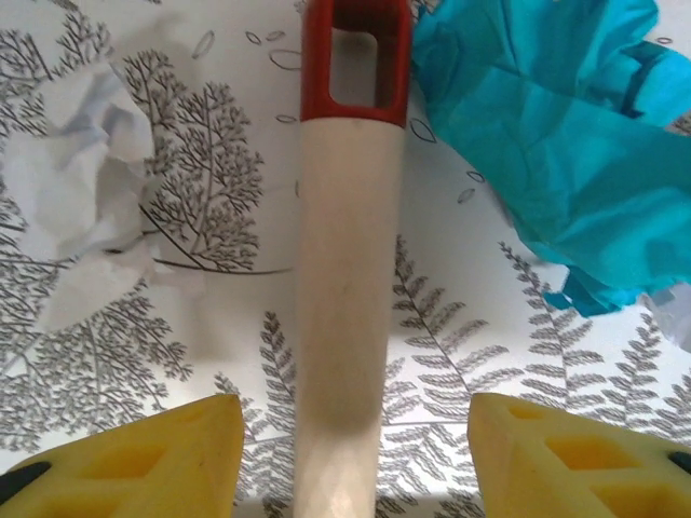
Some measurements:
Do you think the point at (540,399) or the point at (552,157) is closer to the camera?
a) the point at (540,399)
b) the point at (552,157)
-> b
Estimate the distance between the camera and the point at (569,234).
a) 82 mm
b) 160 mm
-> a
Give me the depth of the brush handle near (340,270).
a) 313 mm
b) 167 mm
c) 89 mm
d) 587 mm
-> c
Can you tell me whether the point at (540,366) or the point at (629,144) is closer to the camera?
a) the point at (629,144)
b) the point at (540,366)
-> a
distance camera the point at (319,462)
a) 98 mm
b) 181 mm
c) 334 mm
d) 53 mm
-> a
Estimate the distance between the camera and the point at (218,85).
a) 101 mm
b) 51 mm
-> a
